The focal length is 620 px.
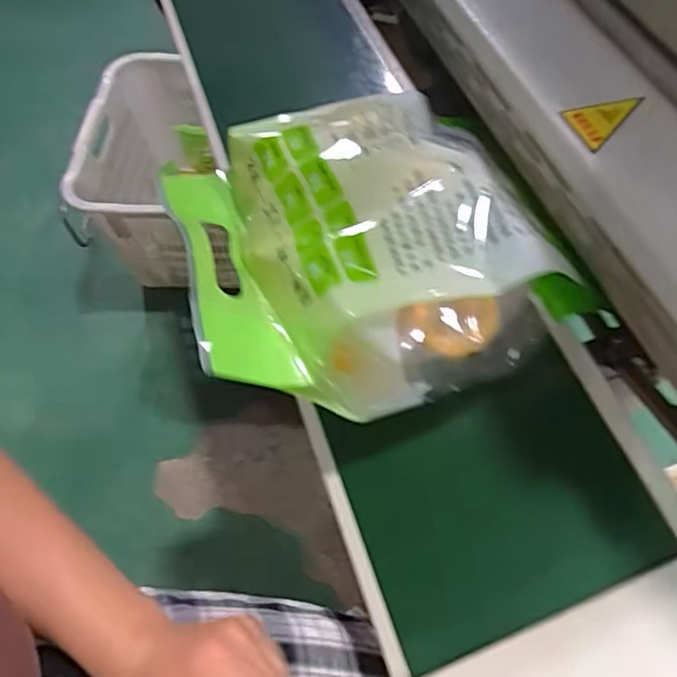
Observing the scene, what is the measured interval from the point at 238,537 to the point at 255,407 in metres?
0.237

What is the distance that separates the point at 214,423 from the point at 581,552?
91.5 centimetres

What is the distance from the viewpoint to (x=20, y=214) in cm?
147.4

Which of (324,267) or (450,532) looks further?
(450,532)

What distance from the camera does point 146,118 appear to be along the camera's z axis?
1344mm

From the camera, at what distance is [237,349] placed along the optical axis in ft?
1.306

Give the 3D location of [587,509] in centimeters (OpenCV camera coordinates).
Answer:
(15.5, 10.6, 37.5)

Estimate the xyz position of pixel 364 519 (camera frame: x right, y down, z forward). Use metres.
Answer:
(0.019, 0.125, 0.432)

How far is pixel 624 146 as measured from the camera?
1.071ft

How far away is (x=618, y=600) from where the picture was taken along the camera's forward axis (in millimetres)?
345

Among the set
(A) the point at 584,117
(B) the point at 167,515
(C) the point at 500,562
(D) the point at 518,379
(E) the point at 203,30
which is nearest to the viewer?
(A) the point at 584,117

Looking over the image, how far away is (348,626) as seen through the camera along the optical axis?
19.00 inches

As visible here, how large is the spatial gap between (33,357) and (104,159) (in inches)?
16.79

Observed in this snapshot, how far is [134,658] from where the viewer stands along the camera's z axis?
0.377m

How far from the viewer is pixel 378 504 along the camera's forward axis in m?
0.430

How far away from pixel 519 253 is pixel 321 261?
0.118 m

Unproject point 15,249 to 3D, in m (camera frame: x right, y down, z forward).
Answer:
(-0.718, -0.201, 1.441)

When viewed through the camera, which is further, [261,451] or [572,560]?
[261,451]

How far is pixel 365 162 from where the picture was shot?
40.6 cm

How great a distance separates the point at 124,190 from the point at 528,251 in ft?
3.604

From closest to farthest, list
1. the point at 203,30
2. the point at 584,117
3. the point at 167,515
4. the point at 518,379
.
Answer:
the point at 584,117
the point at 518,379
the point at 203,30
the point at 167,515

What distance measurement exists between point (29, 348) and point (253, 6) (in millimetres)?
824

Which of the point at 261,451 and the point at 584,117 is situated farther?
the point at 261,451
